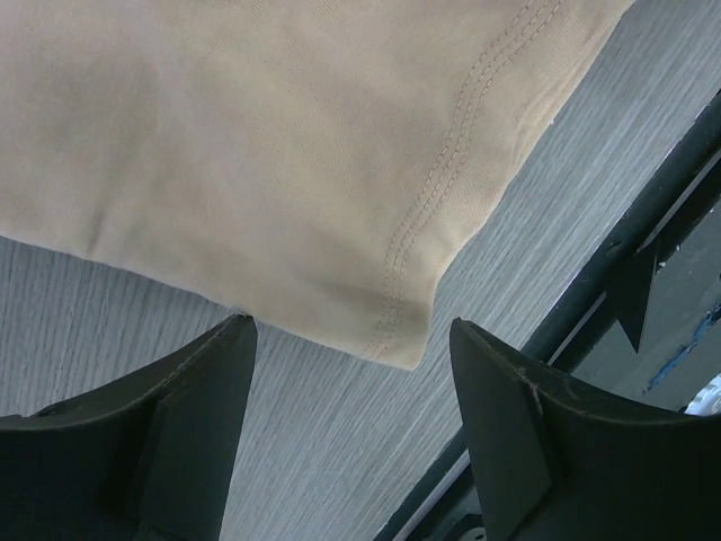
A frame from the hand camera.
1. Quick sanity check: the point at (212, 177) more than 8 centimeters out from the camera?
yes
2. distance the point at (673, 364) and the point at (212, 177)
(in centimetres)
25.9 centimeters
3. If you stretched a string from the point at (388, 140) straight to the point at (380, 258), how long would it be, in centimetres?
3.8 centimeters
